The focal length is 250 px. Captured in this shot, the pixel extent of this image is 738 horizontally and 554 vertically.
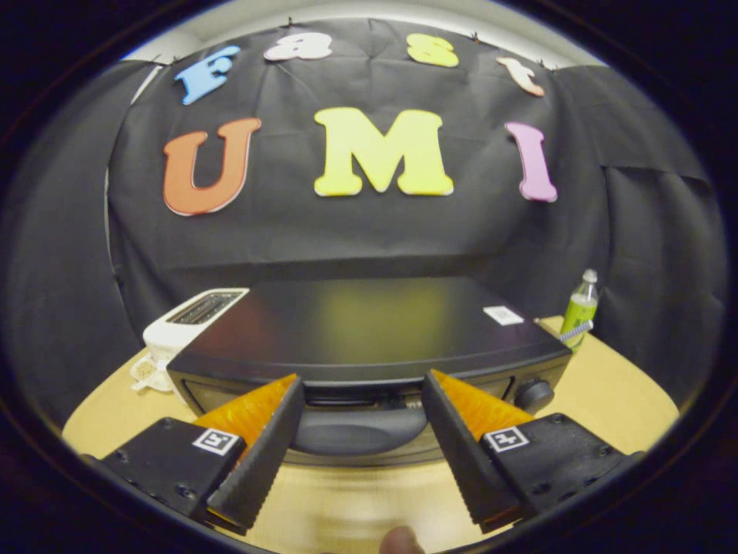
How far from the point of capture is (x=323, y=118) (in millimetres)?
531

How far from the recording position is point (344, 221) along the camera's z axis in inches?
22.98

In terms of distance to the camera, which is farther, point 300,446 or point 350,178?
point 350,178

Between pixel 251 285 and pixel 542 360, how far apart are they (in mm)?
610

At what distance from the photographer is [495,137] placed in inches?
22.43

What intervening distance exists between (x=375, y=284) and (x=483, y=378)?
20.8 cm

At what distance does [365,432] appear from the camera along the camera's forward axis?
110mm

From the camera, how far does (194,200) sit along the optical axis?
521 millimetres

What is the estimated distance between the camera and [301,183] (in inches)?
21.88

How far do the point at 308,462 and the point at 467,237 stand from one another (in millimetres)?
626

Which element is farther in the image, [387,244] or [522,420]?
[387,244]

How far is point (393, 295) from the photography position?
0.290m

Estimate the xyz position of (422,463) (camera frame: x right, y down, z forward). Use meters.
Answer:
(0.063, 0.244, 0.207)

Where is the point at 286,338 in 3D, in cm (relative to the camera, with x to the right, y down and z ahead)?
(-6.6, 5.7, 18.9)

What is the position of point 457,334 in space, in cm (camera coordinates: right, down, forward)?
(7.3, 5.4, 19.5)

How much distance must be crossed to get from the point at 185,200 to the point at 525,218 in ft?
3.113

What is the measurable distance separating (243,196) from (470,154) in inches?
24.06

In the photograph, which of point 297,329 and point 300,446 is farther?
point 297,329

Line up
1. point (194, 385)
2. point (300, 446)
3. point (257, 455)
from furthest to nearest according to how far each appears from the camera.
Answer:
point (194, 385)
point (300, 446)
point (257, 455)

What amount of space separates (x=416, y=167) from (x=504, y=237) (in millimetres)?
321

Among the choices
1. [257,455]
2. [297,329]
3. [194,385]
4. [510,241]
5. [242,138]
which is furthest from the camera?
[510,241]

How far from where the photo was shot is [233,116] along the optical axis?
49.0 cm

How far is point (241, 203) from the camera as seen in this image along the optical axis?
1.781 feet
